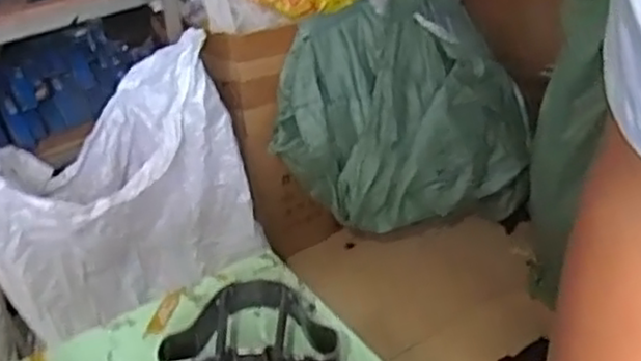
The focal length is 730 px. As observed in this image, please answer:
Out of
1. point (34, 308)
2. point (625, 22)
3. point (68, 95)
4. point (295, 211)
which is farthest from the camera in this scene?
point (295, 211)

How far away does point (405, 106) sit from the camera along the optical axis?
5.007ft

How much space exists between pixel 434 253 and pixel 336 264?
0.238 m

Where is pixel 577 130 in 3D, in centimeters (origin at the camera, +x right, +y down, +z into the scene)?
(46.9, -9.4, 134.7)

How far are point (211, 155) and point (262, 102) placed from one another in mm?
231

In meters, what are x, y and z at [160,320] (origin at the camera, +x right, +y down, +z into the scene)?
(-0.131, 0.113, 0.593)

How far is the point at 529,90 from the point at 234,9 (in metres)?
0.715

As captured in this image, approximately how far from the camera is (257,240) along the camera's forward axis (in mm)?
1524

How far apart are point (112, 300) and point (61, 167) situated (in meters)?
0.278

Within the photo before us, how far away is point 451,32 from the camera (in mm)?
1550

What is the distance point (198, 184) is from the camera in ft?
4.482

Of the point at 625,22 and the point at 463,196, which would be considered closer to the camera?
the point at 625,22

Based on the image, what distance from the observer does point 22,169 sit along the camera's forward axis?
1346mm

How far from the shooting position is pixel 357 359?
543 millimetres

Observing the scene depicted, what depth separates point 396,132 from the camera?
1519 mm

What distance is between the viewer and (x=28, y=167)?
136.5 centimetres

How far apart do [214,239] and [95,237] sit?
275 mm

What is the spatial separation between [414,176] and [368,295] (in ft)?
1.045

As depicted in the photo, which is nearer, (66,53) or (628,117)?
(628,117)

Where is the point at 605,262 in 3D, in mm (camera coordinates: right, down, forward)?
(130, 37, 340)

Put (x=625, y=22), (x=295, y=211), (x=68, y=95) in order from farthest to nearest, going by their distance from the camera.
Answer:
(x=295, y=211) → (x=68, y=95) → (x=625, y=22)

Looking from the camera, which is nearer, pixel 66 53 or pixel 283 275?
pixel 283 275

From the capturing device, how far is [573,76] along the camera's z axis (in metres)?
1.346
